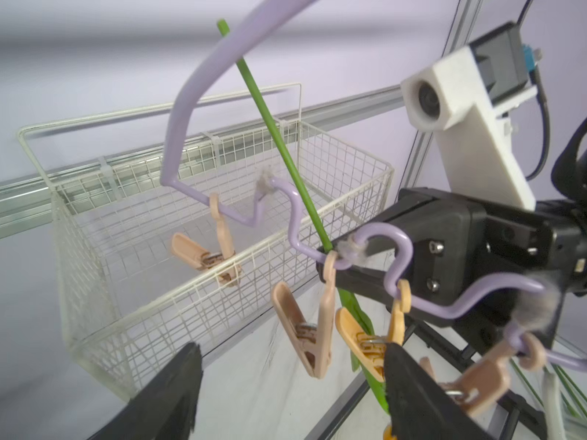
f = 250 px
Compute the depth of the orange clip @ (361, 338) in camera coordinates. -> ~141 mm
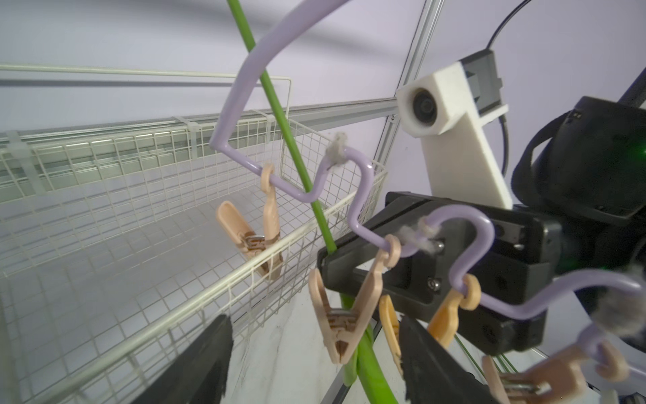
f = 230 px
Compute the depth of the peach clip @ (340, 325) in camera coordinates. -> ~117 mm
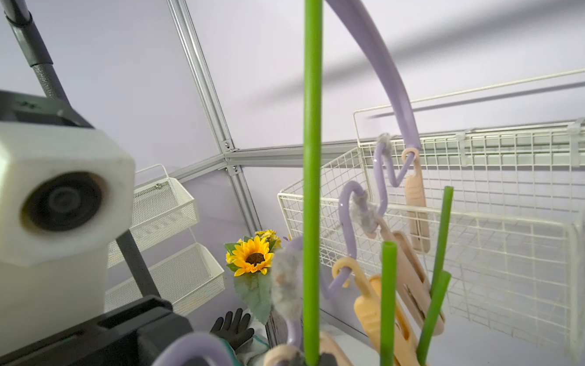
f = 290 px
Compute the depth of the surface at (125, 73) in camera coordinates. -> ~690 mm
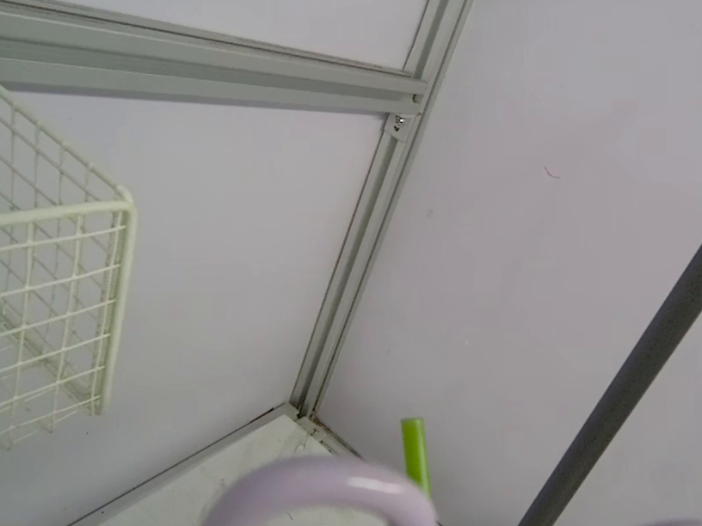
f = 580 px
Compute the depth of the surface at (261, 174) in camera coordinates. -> ~518 mm
